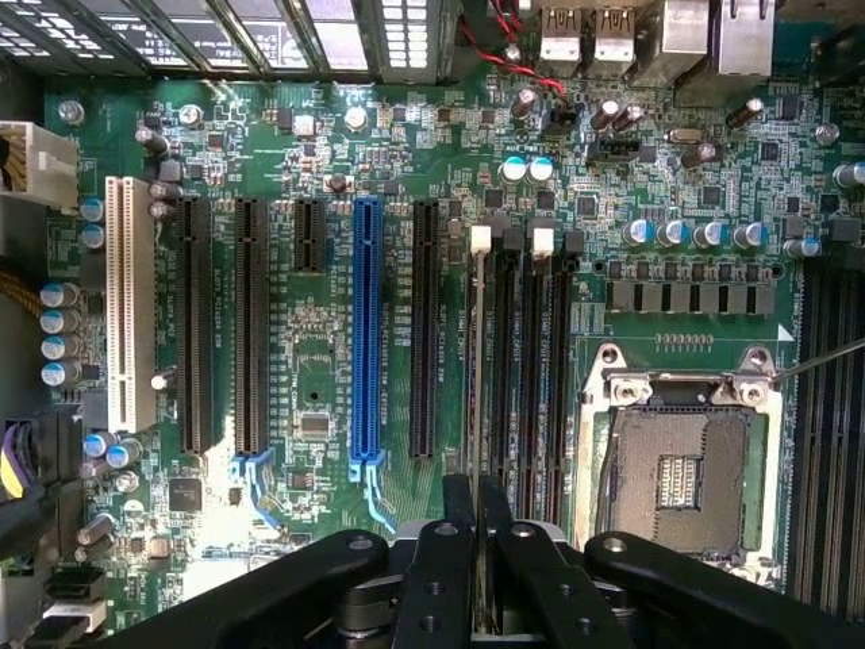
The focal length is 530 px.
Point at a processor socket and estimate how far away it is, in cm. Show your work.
Position in the image: (676, 473)
Edge pixels: (577, 442), (779, 455)
Size in the image = √((779 − 577)² + (455 − 442)²) = 202 px
Real size ≈ 7.7 cm
Distance = focal length × real size ÷ size in the image = 530 × 7.7 ÷ 202 = 20.2 cm
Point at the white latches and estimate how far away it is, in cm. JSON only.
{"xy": [481, 241], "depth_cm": 17.1}
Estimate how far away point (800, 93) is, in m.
0.190
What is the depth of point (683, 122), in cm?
19.0
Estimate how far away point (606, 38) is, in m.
0.172
